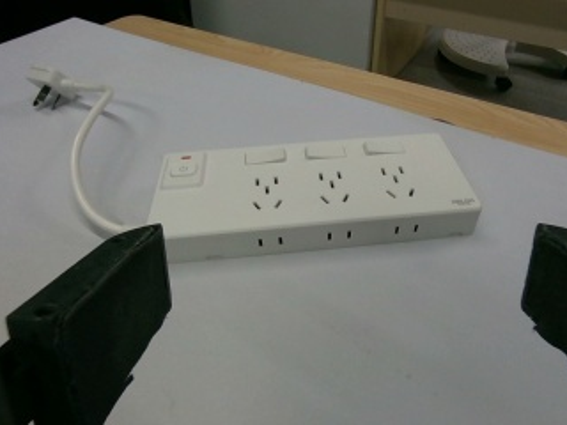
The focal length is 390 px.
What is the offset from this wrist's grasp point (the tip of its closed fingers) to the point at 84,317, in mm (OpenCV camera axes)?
(-50, 11, -46)

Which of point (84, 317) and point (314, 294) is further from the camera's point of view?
point (314, 294)

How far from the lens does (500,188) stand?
0.918ft

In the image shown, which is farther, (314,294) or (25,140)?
(25,140)

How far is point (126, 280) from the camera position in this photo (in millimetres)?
77

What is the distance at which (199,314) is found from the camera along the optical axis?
0.738 feet

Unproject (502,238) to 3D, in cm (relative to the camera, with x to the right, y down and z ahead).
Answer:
(14.7, 1.7, 24.7)

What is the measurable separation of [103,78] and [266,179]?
0.957ft

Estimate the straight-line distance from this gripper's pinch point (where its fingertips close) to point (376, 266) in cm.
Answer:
13.7

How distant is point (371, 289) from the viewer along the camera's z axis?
227 mm

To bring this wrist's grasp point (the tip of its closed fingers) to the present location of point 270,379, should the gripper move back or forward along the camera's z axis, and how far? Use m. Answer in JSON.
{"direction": "forward", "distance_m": 0.084}

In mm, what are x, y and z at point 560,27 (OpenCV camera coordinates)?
(835, -559, 1092)

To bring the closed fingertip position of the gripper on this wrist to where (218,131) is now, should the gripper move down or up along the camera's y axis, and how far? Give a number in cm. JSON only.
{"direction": "up", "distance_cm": 8.0}

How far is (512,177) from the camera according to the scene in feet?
0.94

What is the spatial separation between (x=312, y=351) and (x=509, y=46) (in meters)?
2.01

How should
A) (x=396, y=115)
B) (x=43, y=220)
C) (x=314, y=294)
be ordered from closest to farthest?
(x=314, y=294)
(x=43, y=220)
(x=396, y=115)

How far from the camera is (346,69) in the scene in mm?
476

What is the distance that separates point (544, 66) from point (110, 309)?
7.115 feet

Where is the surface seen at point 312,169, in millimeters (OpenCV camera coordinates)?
(21, -31, 271)

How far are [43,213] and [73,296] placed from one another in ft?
0.89

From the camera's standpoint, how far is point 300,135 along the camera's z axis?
34.4cm

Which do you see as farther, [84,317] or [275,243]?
[275,243]

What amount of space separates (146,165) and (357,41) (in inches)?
53.24

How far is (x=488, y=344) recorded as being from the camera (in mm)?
197

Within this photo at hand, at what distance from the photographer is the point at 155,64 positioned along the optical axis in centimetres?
46.6

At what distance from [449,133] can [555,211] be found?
0.11 m

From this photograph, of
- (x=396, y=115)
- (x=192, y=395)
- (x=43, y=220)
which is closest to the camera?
(x=192, y=395)
